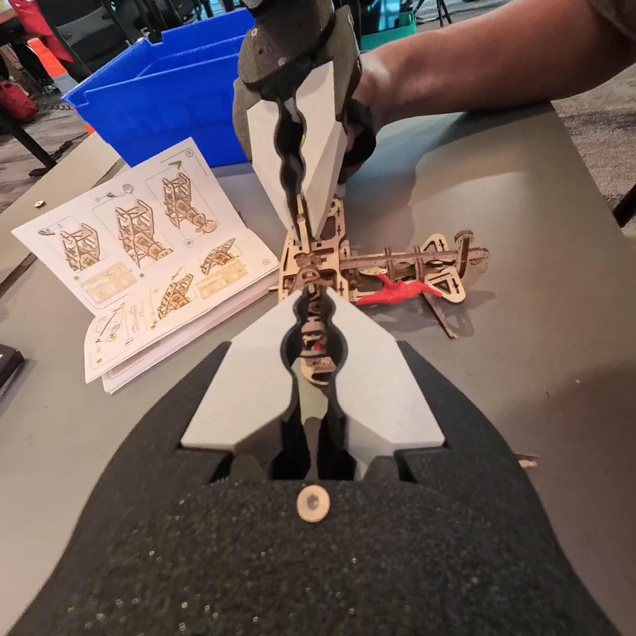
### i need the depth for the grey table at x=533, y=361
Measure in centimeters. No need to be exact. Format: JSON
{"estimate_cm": 16}

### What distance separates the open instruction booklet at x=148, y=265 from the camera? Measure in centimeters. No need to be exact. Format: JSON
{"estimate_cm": 25}

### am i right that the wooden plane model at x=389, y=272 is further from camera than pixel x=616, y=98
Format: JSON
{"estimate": false}

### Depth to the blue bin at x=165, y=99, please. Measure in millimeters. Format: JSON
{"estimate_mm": 290}

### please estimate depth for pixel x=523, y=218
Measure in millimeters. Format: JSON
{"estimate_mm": 212}

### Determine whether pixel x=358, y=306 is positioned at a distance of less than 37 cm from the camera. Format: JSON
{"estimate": true}

